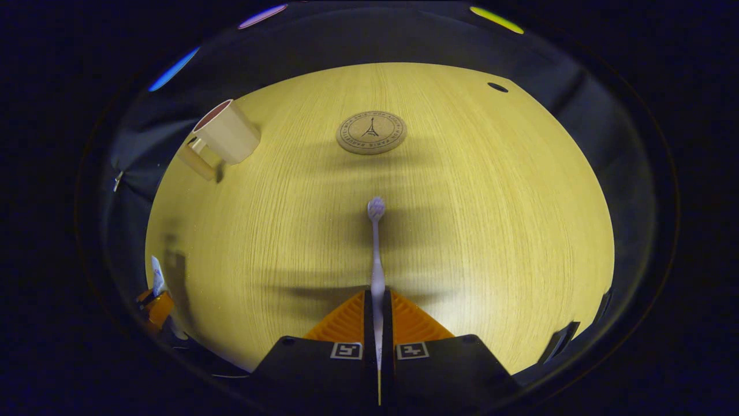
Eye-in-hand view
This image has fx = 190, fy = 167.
the coaster located at (x=372, y=132) camera range: 21.5 centimeters
the surface at (x=384, y=160) vs the surface at (x=394, y=267) depth delta: 4.3 centimeters
the toothbrush located at (x=376, y=254) depth estimate: 15.6 centimeters
sensor-to-surface at (x=449, y=303) distance: 13.5 centimeters
viewer distance to the surface at (x=238, y=218): 19.0 centimeters
